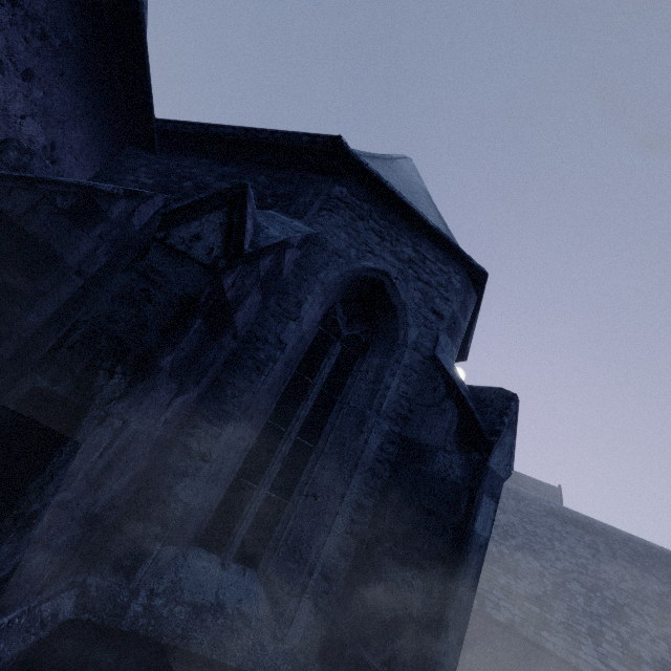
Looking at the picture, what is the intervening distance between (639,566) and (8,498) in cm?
2322

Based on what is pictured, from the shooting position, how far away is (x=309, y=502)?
3621 millimetres

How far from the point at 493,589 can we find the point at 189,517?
49.8 ft

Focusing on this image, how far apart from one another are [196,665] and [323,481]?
1726mm

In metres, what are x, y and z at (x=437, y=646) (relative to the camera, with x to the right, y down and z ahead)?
(0.81, 2.47, 2.66)

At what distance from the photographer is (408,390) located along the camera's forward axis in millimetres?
4109

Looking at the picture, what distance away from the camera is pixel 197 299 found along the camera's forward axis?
7.06 ft

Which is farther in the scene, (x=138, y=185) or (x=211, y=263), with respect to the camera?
(x=138, y=185)

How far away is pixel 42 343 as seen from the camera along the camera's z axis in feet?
12.8

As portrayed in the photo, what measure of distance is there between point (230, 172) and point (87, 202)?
1.92 meters

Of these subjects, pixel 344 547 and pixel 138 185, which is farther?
pixel 138 185

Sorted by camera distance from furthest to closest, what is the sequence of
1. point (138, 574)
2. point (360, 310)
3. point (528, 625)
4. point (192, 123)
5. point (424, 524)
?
1. point (528, 625)
2. point (192, 123)
3. point (360, 310)
4. point (424, 524)
5. point (138, 574)

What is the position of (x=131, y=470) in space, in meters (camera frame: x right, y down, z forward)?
(-1.51, 1.00, 2.49)

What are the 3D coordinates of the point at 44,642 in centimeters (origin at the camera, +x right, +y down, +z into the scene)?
(-194, 205, 224)

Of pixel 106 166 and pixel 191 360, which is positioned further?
pixel 106 166

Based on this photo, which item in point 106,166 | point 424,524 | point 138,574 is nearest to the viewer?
point 138,574

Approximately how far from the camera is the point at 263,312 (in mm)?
3598

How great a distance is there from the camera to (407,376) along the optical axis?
4148mm

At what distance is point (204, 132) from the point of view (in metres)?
5.14

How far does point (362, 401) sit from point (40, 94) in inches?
210

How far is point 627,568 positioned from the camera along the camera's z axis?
1534 centimetres

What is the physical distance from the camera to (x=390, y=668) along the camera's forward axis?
2721mm

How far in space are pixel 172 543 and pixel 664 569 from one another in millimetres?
22963
